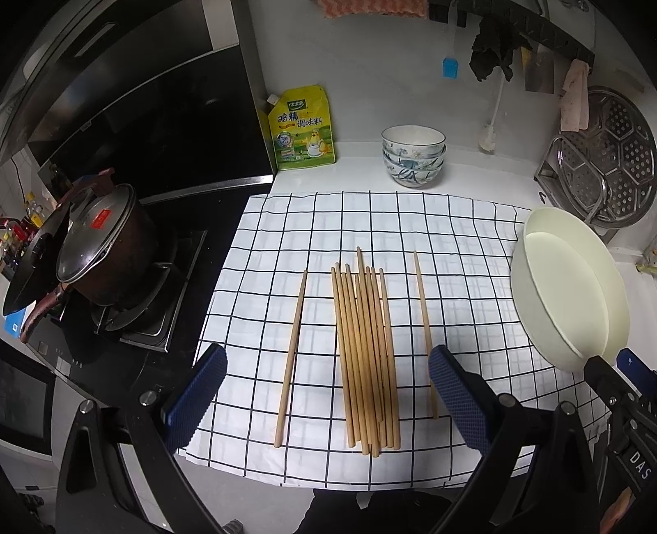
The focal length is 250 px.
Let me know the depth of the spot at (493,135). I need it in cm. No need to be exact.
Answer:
41 centimeters from the camera.
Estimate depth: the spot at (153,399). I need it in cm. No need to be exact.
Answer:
Roughly 6 centimeters.
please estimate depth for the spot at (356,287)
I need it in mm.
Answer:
The depth is 342 millimeters.
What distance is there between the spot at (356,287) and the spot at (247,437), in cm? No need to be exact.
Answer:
Roughly 24 centimeters in a straight line.
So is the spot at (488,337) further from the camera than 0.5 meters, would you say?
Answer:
no
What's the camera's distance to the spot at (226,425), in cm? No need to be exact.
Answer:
Looks like 25 centimeters.
